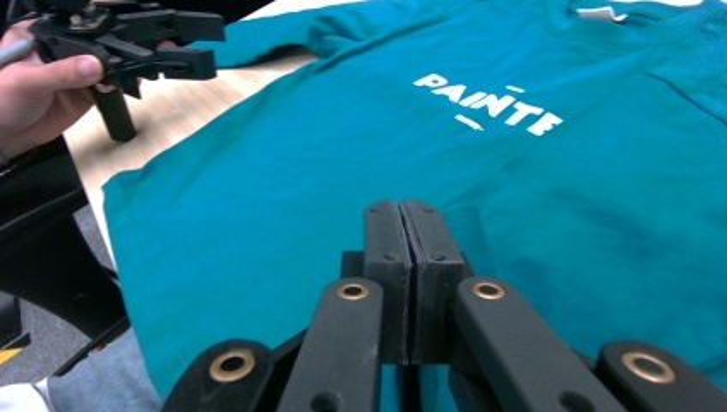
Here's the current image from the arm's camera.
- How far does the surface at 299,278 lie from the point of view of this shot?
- The depth is 21.9 cm.
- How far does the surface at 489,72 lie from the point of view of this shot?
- The depth is 30.0 cm.
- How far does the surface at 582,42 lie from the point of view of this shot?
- The depth is 29.5 cm.
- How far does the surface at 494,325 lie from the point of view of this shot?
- The depth is 6.2 cm.
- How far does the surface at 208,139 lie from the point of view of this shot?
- The depth is 32.8 cm.
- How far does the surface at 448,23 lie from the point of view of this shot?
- The depth is 36.4 cm.
